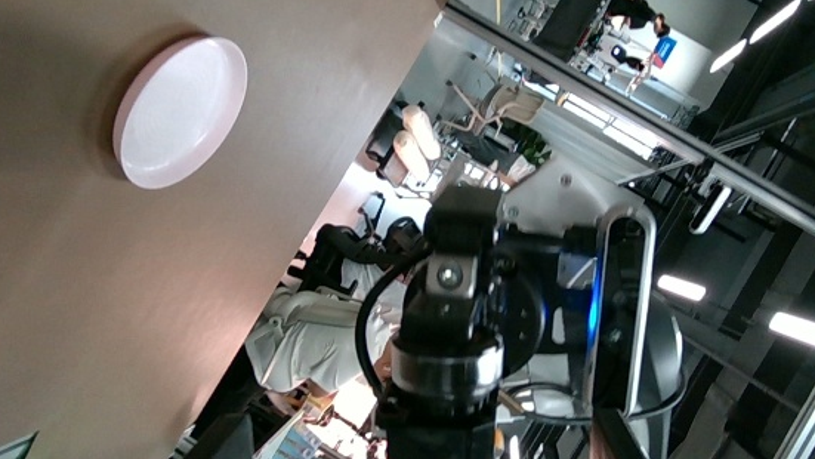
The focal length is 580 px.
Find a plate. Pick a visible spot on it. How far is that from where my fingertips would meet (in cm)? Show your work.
Where the fingertips would meet: pixel (425, 423), depth ≈ 16.4 cm
Plate: pixel (179, 110), depth ≈ 61.9 cm
Ahead = object depth − fingertip depth = 61.9 − 16.4 = 45.5 cm
Right of the fingertips ≈ -29.6 cm
Down from the fingertips ≈ -16.6 cm
Total distance = √(ahead² + right² + down²) = √(45.5² + (-29.6)² + (-16.6)²) = 56.8 cm
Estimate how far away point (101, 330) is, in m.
0.741
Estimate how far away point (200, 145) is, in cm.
68.5
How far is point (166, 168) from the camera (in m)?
0.651
